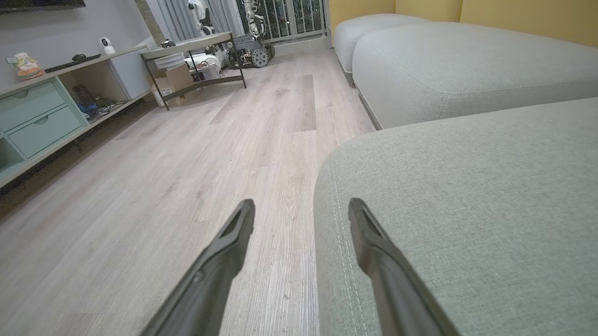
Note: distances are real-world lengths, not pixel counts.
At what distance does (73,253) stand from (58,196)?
0.595 metres

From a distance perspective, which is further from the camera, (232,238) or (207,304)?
(232,238)

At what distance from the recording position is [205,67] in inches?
103.08

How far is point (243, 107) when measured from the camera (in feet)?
5.776

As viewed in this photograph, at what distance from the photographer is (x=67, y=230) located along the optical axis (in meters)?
0.929

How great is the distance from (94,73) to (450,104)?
7.636 feet

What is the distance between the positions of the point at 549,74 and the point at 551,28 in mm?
484

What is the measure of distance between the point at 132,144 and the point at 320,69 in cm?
169.4

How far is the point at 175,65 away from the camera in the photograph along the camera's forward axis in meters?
2.136

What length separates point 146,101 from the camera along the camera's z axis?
2.417 m

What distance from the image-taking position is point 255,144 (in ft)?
4.079

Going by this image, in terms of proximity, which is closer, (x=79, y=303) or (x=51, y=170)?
(x=79, y=303)

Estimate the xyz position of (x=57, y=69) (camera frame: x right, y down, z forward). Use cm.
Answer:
(-166.2, -68.2, 156.7)

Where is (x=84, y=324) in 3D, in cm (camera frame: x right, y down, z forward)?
(-55.5, 40.5, 58.8)

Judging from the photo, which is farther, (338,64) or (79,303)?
(338,64)

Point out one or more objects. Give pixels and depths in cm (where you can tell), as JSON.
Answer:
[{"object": "table", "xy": [195, 60]}, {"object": "low sideboard", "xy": [35, 116], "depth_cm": 122.9}]

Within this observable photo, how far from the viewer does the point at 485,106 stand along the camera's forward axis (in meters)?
0.510

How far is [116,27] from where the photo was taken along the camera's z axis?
2180 millimetres
